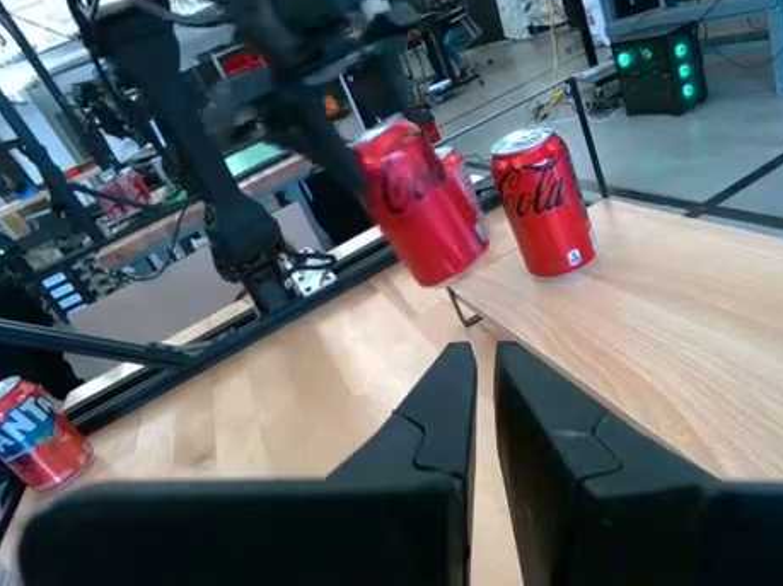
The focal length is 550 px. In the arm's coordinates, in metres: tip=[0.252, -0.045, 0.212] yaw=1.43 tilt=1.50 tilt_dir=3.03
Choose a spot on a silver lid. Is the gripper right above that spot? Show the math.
Silver lid: pixel (524, 140)
Going straight down, the gripper lands: below the picture
Error right in the picture: about 0.047 m
Error up in the picture: about 0.370 m
Picture right, in the arm's axes = (cos(yaw), sin(yaw)) = (cos(1.43), sin(1.43)) = (0.140, 0.990)
Picture up, in the arm's axes = (-sin(yaw), cos(yaw)) = (-0.990, 0.140)
Move = error right * picture right + error up * picture up = 0.047 * (0.140, 0.990) + 0.370 * (-0.990, 0.140) = (-0.360, 0.098) m
Goal = tip + move = (0.252, -0.045) + (-0.360, 0.098) = (-0.108, 0.053) m
Distance to move = sqrt((-0.360)^2 + 0.098^2) = 0.373 m
Lined up (within 0.02 m)? 0.373 >= 0.02, so no
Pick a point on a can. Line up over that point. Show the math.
Can: pixel (422, 210)
Going straight down, the gripper lands: below the picture
Error right in the picture: about -0.043 m
Error up in the picture: about 0.290 m
Picture right, in the arm's axes = (cos(yaw), sin(yaw)) = (cos(1.43), sin(1.43)) = (0.140, 0.990)
Picture up, in the arm's axes = (-sin(yaw), cos(yaw)) = (-0.990, 0.140)
Move = error right * picture right + error up * picture up = -0.043 * (0.140, 0.990) + 0.290 * (-0.990, 0.140) = (-0.293, -0.002) m
Goal = tip + move = (0.252, -0.045) + (-0.293, -0.002) = (-0.041, -0.047) m
Distance to move = sqrt((-0.293)^2 + (-0.002)^2) = 0.293 m
Already lined up (within 0.02 m)? 0.293 >= 0.02, so no
